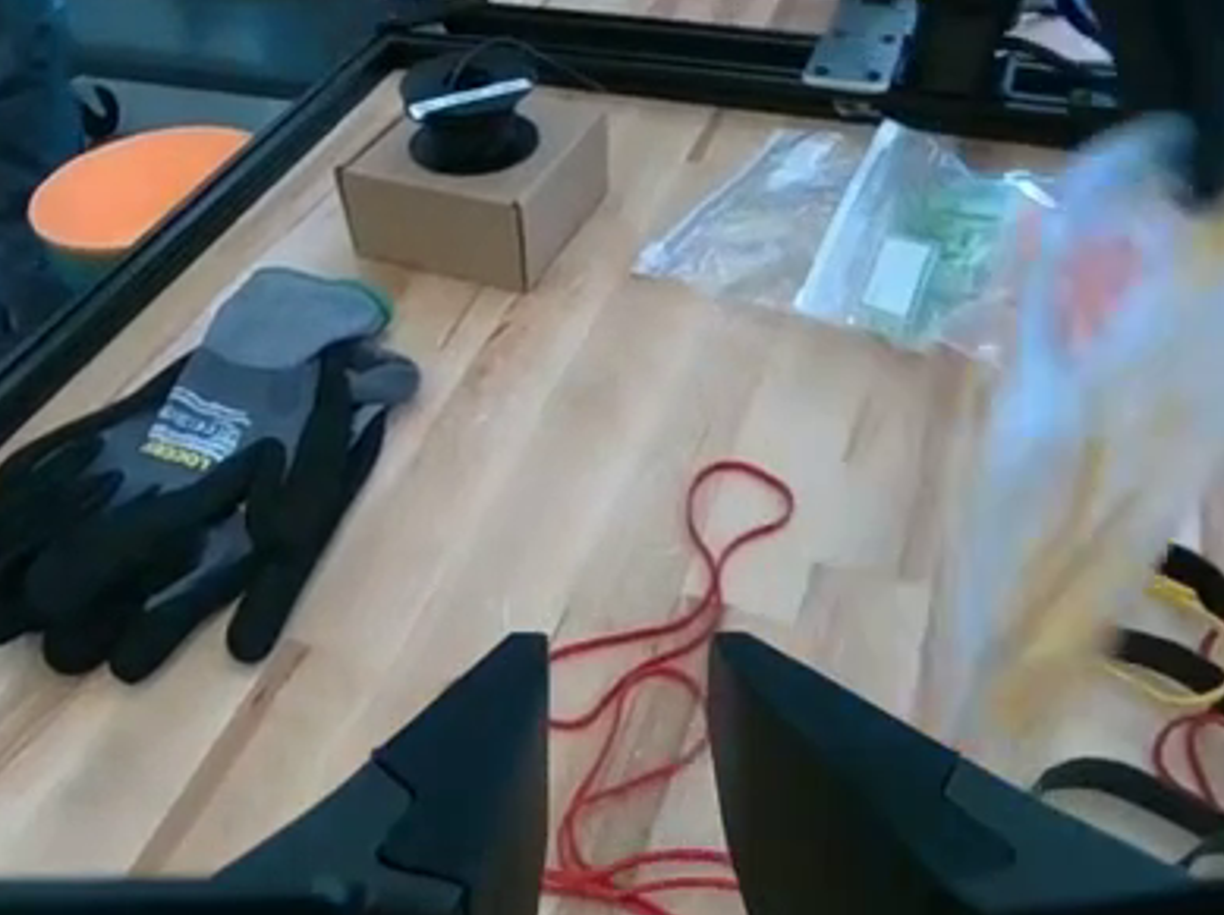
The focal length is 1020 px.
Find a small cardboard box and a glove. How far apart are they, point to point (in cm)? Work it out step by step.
Small cardboard box: pixel (486, 227), depth ≈ 49.9 cm
Glove: pixel (171, 504), depth ≈ 40.4 cm
Gap across the image ≈ 18.1 cm
Depth gap = 49.9 - 40.4 = 9.5 cm
Total distance = √(gap across the image² + depth gap²) = √(18.1² + 9.5²) = 20.4 cm
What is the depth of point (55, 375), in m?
0.486
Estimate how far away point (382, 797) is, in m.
0.068
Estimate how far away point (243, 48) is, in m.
1.891
